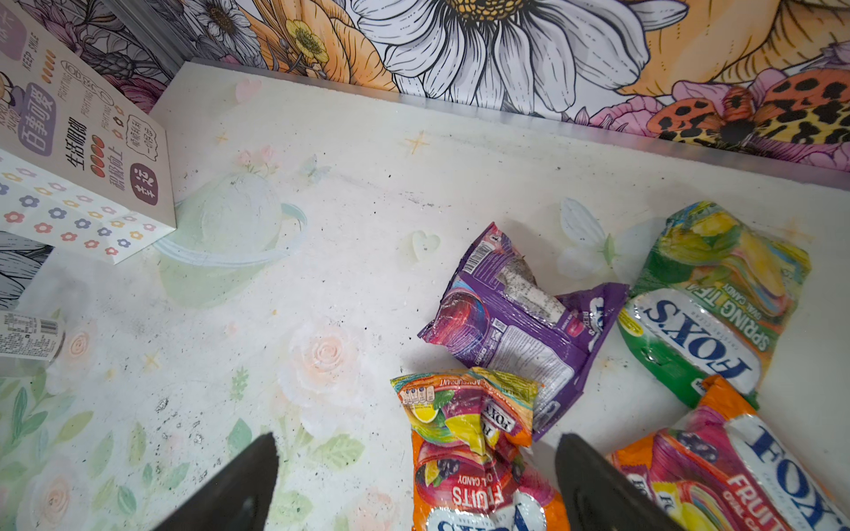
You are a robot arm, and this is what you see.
Q1. When laying out callouts, which side of the purple packet at (532, 334), right or left, is nearer the gripper?
A1. left

Q2. When swapping the rainbow packet at (715, 469) and the purple packet at (532, 334), which object travels toward the right of the frame: the rainbow packet at (715, 469) or the purple packet at (532, 334)?
A2. the purple packet

Q3. In the camera view, which side of the rainbow packet at (715, 469), left or right, faces toward the gripper?
A3. left

Q4. Reading the photo as a north-up map, which of the rainbow packet at (715, 469) or the purple packet at (532, 334) would you reach first when walking in from its southern edge?
A4. the rainbow packet

